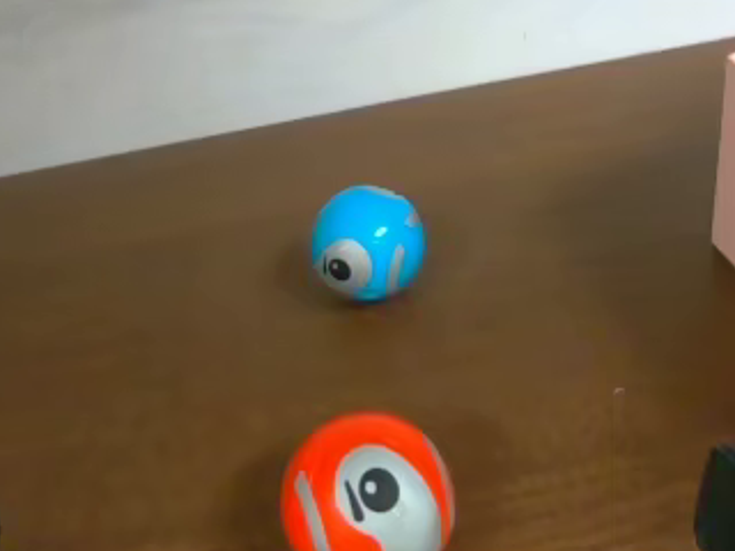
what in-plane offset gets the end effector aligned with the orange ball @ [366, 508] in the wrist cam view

Right: 0.5 centimeters, down: 10.3 centimeters.

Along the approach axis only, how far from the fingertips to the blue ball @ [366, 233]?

25.6 centimeters.

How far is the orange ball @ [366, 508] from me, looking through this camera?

22.4 centimeters.

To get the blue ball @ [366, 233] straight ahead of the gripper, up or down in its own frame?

Down.

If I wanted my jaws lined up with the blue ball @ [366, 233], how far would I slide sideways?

Right: 0.7 centimeters.

